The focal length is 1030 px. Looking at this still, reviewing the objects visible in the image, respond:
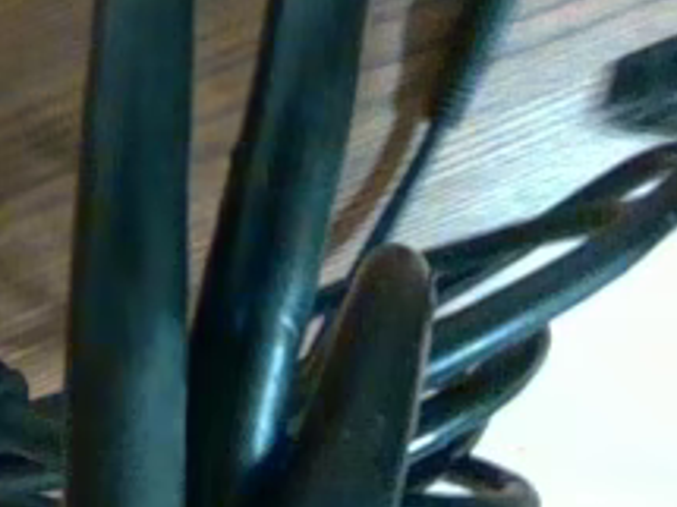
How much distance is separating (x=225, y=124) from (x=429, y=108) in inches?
2.30

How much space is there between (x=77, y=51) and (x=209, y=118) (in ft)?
0.124

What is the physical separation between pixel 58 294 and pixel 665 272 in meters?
0.184

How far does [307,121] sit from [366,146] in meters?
0.199

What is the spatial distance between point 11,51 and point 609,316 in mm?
190

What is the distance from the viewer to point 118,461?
0.067 m

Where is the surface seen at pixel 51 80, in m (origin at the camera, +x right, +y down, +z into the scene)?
(-0.069, -0.042, 0.239)

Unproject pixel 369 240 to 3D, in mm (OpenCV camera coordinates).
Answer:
(7, -4, 280)

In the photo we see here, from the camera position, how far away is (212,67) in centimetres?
25.6

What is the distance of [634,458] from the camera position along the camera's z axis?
33.3 cm

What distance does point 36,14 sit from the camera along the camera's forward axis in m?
0.235

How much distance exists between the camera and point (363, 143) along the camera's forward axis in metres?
0.277

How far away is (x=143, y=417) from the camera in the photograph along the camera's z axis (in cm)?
6.8

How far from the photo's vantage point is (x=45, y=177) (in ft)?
0.794

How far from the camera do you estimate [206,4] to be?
253mm

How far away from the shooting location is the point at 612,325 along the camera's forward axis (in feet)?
1.052

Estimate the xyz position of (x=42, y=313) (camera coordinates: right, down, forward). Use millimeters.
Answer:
(-74, 15, 247)
